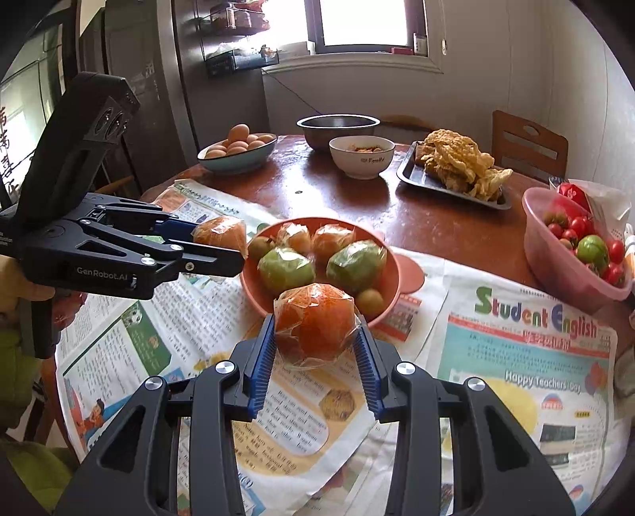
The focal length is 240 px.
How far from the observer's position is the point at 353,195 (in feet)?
1.175

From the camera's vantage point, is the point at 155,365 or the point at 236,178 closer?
the point at 155,365

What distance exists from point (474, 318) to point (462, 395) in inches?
6.05

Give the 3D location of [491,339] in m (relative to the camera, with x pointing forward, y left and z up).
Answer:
(0.165, -0.155, -0.068)

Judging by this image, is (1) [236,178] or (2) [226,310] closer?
(2) [226,310]

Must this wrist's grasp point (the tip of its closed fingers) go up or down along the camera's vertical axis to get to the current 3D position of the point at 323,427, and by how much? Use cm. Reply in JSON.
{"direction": "down", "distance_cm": 7.4}

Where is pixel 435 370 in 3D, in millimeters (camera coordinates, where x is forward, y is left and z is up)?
(156, -93, -83)

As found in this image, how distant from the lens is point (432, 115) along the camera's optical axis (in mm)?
914

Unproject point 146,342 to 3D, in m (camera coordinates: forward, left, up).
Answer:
(0.190, 0.166, -0.079)

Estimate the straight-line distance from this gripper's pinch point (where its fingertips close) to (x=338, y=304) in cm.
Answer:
3.4

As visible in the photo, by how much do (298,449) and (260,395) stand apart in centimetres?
9.1

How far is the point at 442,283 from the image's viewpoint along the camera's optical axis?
21.5cm

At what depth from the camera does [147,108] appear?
0.646 metres

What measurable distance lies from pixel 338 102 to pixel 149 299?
1259mm

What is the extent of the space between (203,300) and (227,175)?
340 mm

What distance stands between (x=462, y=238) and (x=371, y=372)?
0.855ft

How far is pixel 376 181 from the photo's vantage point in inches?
15.37

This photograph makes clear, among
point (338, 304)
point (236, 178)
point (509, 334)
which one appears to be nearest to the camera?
point (338, 304)

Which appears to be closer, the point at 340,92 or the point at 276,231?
the point at 276,231

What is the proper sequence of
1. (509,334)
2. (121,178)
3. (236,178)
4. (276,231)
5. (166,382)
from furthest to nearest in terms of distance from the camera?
(121,178), (236,178), (276,231), (509,334), (166,382)

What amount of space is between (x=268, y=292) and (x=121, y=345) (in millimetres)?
175

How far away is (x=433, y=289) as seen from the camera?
211 millimetres

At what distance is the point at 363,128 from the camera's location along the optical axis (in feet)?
1.411

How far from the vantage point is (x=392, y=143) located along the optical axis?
378mm

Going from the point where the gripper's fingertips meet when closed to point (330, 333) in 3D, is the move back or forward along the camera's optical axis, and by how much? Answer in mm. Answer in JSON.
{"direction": "back", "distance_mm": 34}

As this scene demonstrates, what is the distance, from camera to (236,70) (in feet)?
2.211

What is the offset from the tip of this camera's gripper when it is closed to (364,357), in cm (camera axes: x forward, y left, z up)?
(-3.8, -1.9, -0.1)
